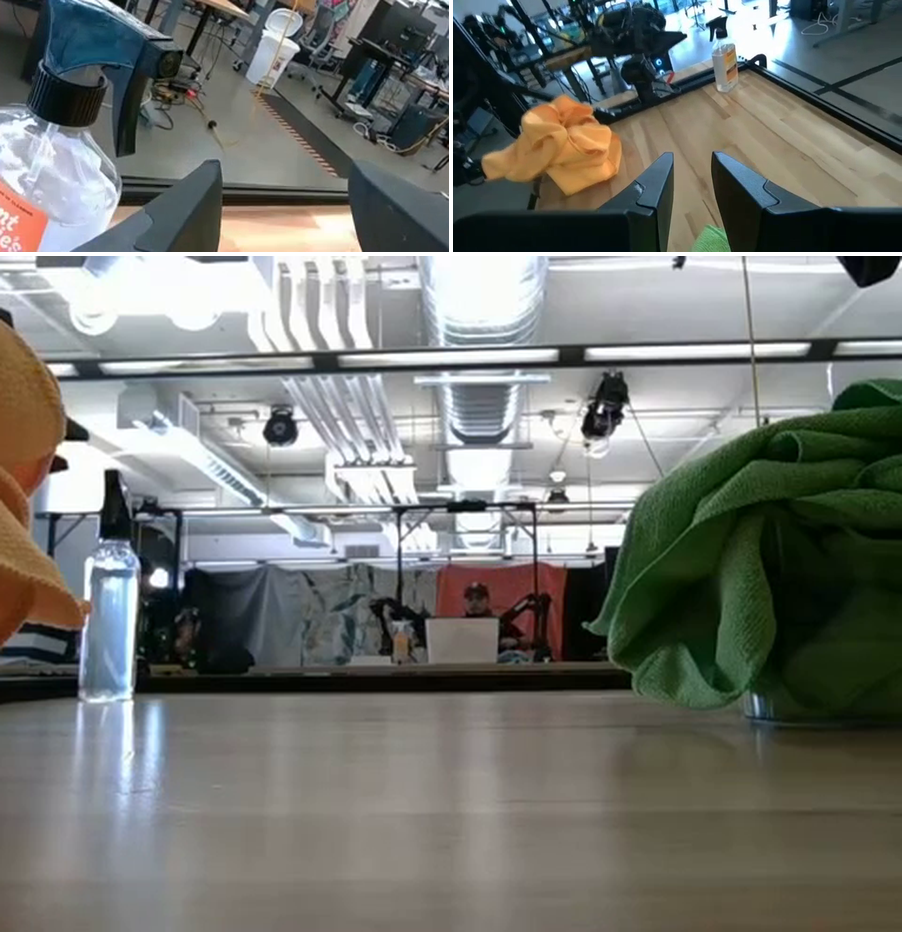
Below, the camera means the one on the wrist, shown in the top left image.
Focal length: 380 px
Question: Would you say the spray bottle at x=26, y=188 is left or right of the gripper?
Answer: Left

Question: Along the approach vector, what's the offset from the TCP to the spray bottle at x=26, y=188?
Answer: 5.2 centimeters

